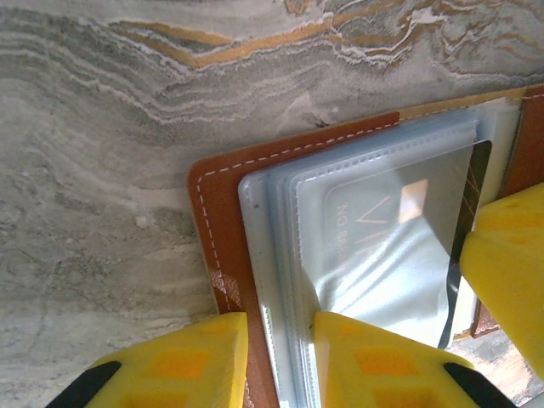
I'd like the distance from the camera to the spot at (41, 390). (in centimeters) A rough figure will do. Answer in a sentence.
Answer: Relative to the camera, the spot at (41, 390) sits at a depth of 8 cm.
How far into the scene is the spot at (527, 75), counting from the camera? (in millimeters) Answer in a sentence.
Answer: From the lens, the spot at (527, 75) is about 104 mm away.
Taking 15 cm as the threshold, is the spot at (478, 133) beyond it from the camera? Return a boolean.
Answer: False
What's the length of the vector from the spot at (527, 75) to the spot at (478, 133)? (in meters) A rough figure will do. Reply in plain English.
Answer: Straight-line distance, the spot at (527, 75) to the spot at (478, 133): 0.04 m.
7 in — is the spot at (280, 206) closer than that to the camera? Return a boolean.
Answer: True
